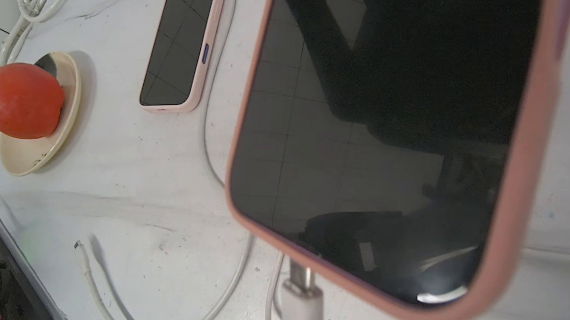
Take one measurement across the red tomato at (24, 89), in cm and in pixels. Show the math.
Actual span ≈ 7.9 cm
Opposite edges: (12, 136), (32, 64)
Span in pixels = √((32 − 12)² + (136 − 64)²) = 75 px
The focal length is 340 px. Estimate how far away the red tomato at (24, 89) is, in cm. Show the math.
Depth = focal length × actual span / span in pixels = 340 × 7.9 / 75 = 35.8 cm
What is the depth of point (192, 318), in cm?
26.3
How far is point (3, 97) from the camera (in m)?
0.364
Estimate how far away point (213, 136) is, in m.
0.301
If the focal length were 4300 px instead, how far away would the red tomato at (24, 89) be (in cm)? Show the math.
Depth = focal length × actual span / span in pixels = 4300 × 7.9 / 75 = 452.9 cm
